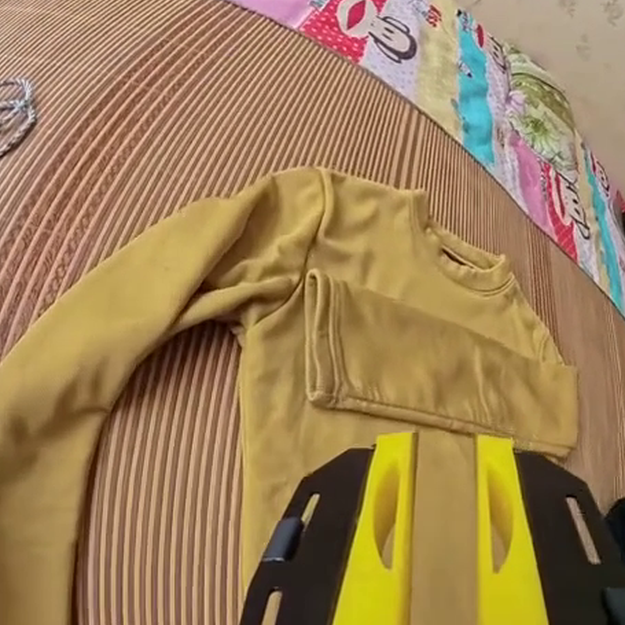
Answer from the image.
Input: As seen in the photo, which lies farther from the camera: the spot at (169, 183) or the spot at (551, 396)?
A: the spot at (551, 396) B: the spot at (169, 183)
Output: A: the spot at (551, 396)
Input: how much behind the spot at (300, 236) is the spot at (469, 205)
A: 10.4 cm B: 50.0 cm C: 22.9 cm
Output: C: 22.9 cm
Input: Checking: how far is the spot at (621, 192) from my camera right now?
A: 136.4 cm B: 74.8 cm
Output: A: 136.4 cm
Input: I'd like to know the distance between the spot at (300, 236) and the spot at (621, 192).
A: 172.8 cm B: 82.7 cm C: 39.6 cm D: 19.0 cm
Output: A: 172.8 cm
Input: Estimate, in the real 3D scene, the distance from the spot at (169, 183) to the spot at (551, 396).
A: 27.9 cm B: 54.4 cm
Output: B: 54.4 cm
Input: distance camera the spot at (455, 464)
A: 155.2 cm B: 74.8 cm C: 36.0 cm
Output: C: 36.0 cm
Input: How far apart, point to point, are the spot at (551, 220) and the spot at (455, 464)?
A: 16.3 cm B: 34.6 cm C: 73.5 cm
Output: C: 73.5 cm
Input: camera to the spot at (551, 220) distance pls
A: 82.3 cm B: 145.1 cm
Output: A: 82.3 cm
